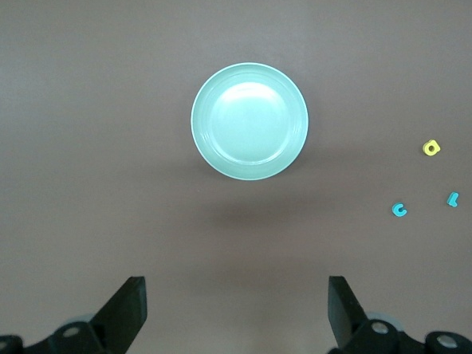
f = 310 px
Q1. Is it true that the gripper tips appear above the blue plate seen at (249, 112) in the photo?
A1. No

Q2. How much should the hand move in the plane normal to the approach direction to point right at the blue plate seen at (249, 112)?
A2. Left: 5 mm and up: 121 mm

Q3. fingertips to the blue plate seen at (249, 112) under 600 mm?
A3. Yes

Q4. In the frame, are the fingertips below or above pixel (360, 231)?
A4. Below

